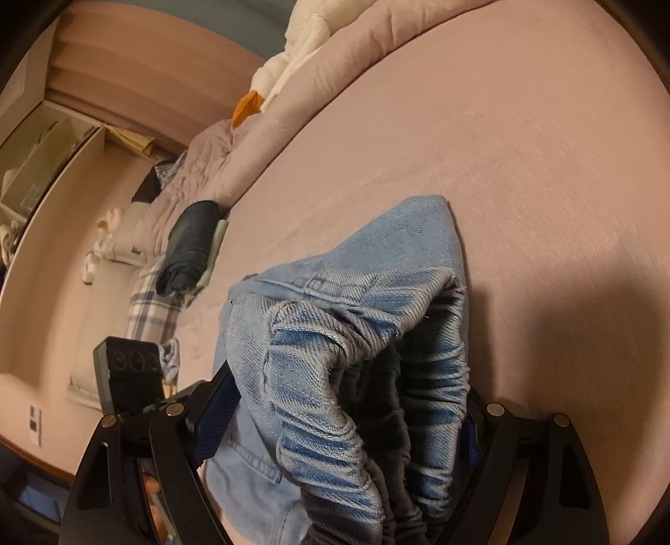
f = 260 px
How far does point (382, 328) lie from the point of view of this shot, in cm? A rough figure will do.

7

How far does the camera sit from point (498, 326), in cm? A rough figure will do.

9

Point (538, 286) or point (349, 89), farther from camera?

point (349, 89)

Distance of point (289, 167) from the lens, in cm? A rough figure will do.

35

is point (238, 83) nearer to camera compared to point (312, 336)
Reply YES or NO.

NO

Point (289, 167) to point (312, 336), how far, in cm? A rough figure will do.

35

